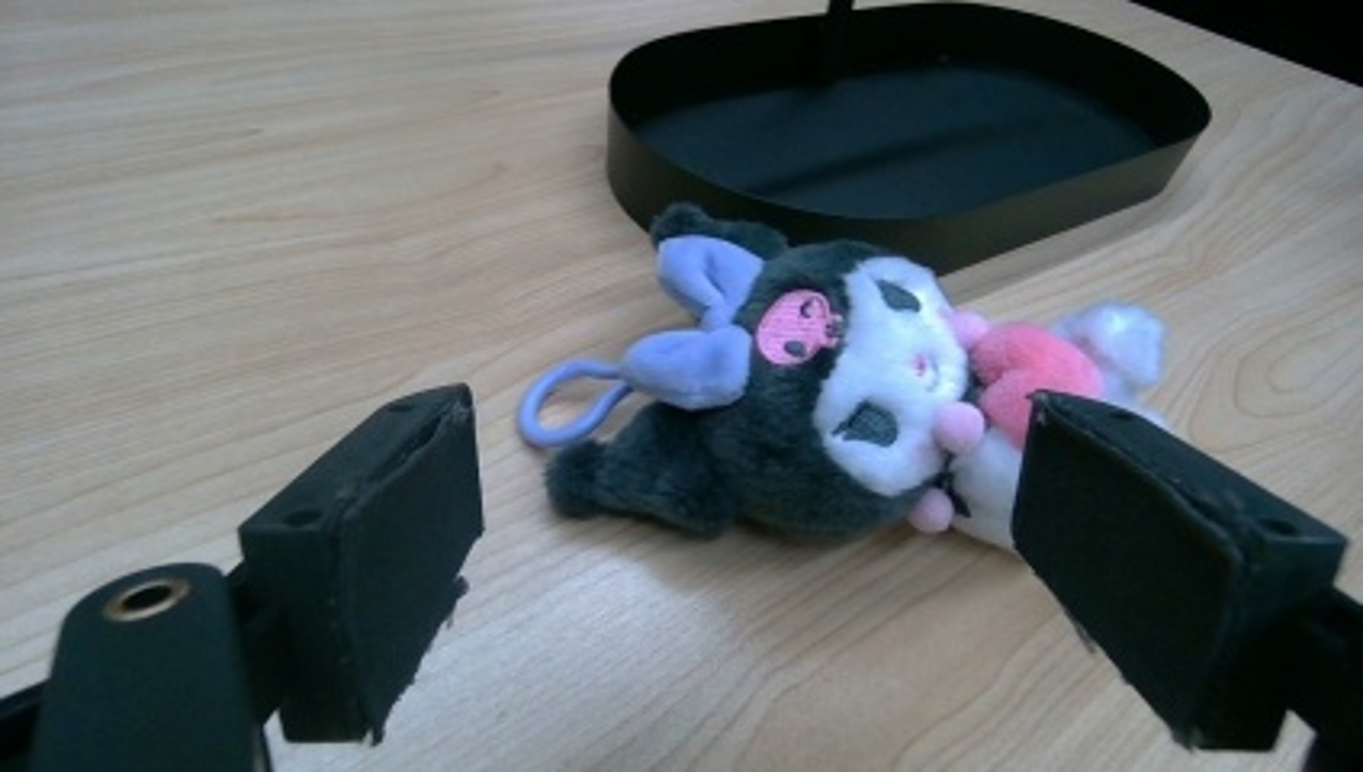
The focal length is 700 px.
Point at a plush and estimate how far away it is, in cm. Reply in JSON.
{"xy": [830, 426], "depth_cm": 14.1}
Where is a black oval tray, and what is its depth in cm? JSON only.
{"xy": [933, 130], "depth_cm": 33.3}
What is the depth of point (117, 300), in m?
0.199
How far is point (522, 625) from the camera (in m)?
0.146
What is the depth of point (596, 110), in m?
0.311
